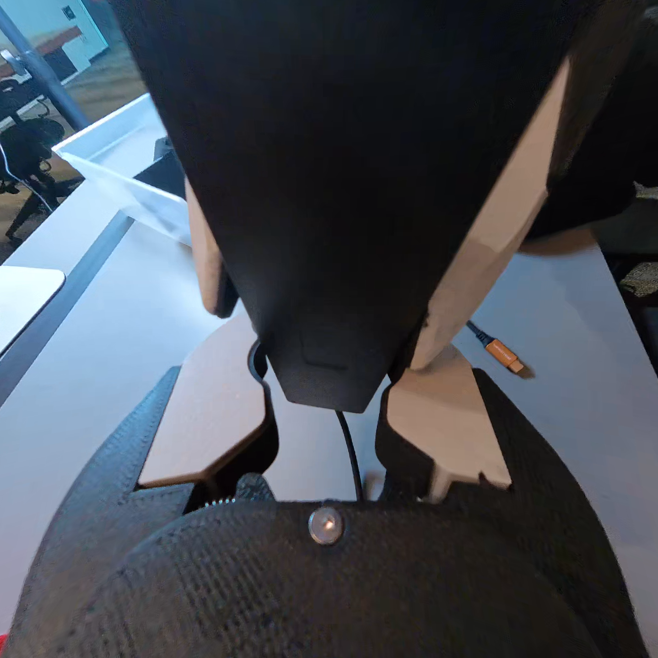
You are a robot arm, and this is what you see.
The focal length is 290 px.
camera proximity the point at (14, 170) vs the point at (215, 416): The point at (215, 416)
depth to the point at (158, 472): 2.4 inches
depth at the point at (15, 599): 7.7 inches
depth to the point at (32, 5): 141.7 inches
